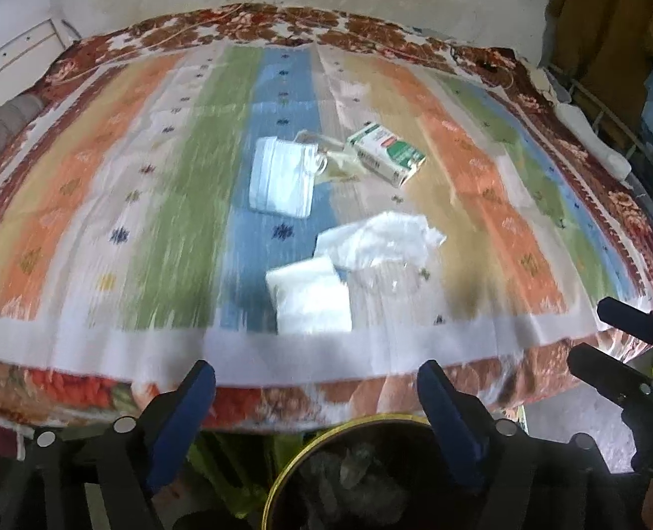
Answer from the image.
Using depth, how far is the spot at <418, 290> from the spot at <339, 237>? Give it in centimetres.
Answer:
9.5 centimetres
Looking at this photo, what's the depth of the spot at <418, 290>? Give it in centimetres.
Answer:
29.6 centimetres
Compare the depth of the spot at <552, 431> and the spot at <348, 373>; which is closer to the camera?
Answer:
The spot at <348, 373>
